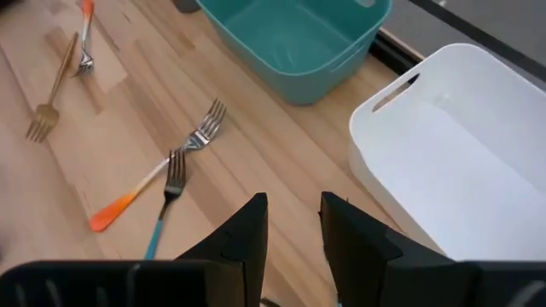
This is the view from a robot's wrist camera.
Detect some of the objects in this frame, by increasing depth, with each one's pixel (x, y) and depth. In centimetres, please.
1. white plastic bin: [454, 149], 28.0 cm
2. black fork blue handle: [176, 182], 31.1 cm
3. fork with orange handle: [209, 127], 33.3 cm
4. teal plastic bin: [301, 49], 35.3 cm
5. gold fork: [46, 116], 37.8 cm
6. fork with orange handle: [86, 63], 40.2 cm

